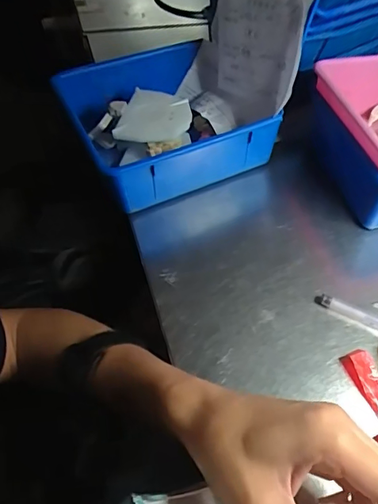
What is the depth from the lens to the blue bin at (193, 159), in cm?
44.2
